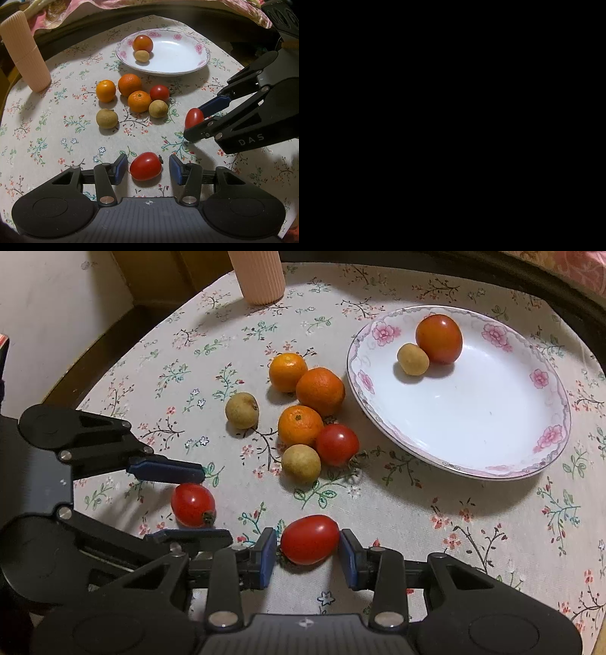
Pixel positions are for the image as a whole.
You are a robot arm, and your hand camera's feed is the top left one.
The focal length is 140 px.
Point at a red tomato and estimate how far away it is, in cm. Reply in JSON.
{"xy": [146, 166], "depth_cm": 13.9}
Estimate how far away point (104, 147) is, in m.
0.174
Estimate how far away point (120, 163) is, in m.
0.124
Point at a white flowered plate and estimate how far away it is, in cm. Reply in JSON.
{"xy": [202, 61], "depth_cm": 22.4}
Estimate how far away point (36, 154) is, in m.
0.162
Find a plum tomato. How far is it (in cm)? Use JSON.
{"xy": [194, 119], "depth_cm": 16.6}
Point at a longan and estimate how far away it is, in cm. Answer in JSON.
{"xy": [142, 55], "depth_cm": 23.3}
